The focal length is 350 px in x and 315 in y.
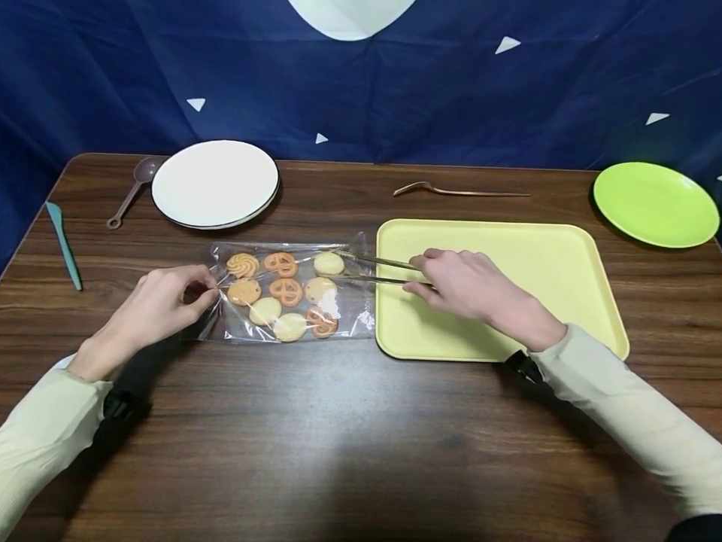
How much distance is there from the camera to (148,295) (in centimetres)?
34.9

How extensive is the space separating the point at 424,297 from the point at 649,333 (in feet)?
1.023

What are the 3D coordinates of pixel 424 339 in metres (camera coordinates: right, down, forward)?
(0.080, 0.095, 0.443)

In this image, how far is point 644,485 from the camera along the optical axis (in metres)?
0.369

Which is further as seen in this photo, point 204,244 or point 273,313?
point 204,244

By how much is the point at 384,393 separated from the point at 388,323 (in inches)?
3.65

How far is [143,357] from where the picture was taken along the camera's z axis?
0.419 metres

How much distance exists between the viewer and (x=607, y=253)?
513 millimetres

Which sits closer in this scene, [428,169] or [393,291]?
[393,291]

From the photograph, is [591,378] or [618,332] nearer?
[591,378]

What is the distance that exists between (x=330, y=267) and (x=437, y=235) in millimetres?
154

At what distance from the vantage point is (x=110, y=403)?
1.066 ft

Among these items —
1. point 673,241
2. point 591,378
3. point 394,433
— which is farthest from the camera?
point 673,241

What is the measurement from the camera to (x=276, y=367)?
16.58 inches

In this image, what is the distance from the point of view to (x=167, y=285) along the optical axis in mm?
358

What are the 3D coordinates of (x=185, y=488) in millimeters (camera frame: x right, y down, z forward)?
(-178, 245, 360)

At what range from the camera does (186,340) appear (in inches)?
16.88

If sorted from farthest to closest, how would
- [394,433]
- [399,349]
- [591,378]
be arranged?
[399,349]
[394,433]
[591,378]

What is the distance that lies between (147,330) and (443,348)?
0.327 m

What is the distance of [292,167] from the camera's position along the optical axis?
57.1 cm

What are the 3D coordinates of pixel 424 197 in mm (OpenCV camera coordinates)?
(100, -127, 552)

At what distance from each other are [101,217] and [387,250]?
0.429 m

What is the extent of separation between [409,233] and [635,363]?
1.092 feet
